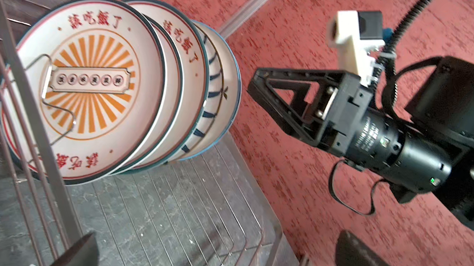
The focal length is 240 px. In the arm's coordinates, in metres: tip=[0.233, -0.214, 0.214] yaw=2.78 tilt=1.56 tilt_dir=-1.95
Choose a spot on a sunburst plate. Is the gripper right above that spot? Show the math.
Sunburst plate: pixel (88, 89)
Spot straight below the gripper: below the image
Offset right in the image ≈ -0.078 m
Offset up in the image ≈ 0.169 m
Image right, in the arm's axes = (cos(yaw), sin(yaw)) = (cos(2.78), sin(2.78)) = (-0.935, 0.354)
Image up, in the arm's axes = (-sin(yaw), cos(yaw)) = (-0.354, -0.935)
Move = offset right × image right + offset up × image up = -0.078 × (-0.935, 0.354) + 0.169 × (-0.354, -0.935) = (0.013, -0.186) m
Goal = tip + move = (0.233, -0.214) + (0.013, -0.186) = (0.246, -0.400) m
Length of the move = √(0.013² + (-0.186)²) = 0.186 m
Lined up (within 0.02 m)? 0.186 ≥ 0.02, so no
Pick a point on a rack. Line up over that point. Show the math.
Rack: pixel (174, 230)
Spot straight below the gripper: below the image
Offset right in the image ≈ 0.131 m
Offset up in the image ≈ 0.179 m
Image right, in the arm's axes = (cos(yaw), sin(yaw)) = (cos(2.78), sin(2.78)) = (-0.935, 0.354)
Image up, in the arm's axes = (-sin(yaw), cos(yaw)) = (-0.354, -0.935)
Move = offset right × image right + offset up × image up = 0.131 × (-0.935, 0.354) + 0.179 × (-0.354, -0.935) = (-0.186, -0.121) m
Goal = tip + move = (0.233, -0.214) + (-0.186, -0.121) = (0.047, -0.335) m
Length of the move = √((-0.186)² + (-0.121)²) = 0.222 m
Lined up before the move (within 0.02 m)? 0.222 ≥ 0.02, so no
